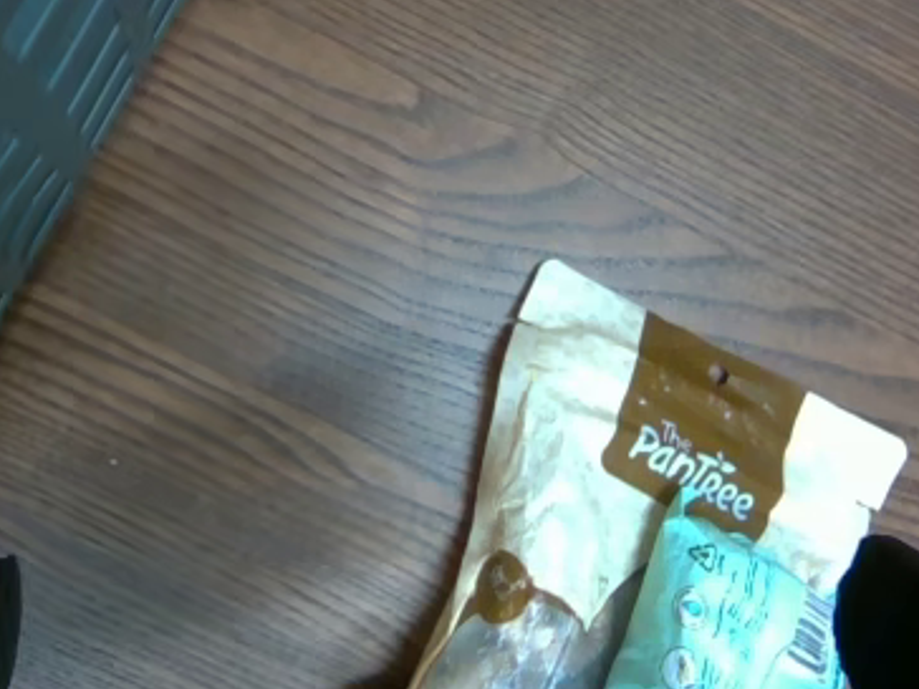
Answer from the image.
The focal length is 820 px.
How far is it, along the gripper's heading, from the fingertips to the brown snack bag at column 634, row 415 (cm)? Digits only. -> 16.3
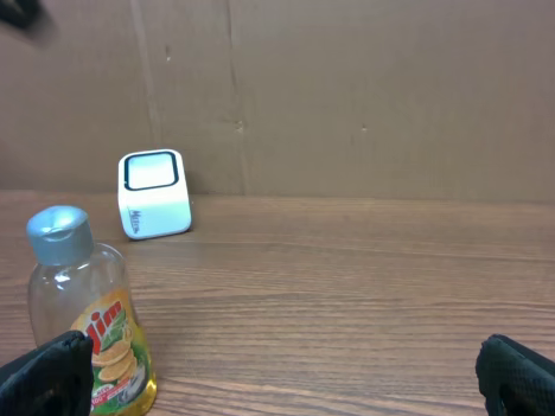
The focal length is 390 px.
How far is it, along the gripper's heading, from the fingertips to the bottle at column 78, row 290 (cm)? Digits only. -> 11.4
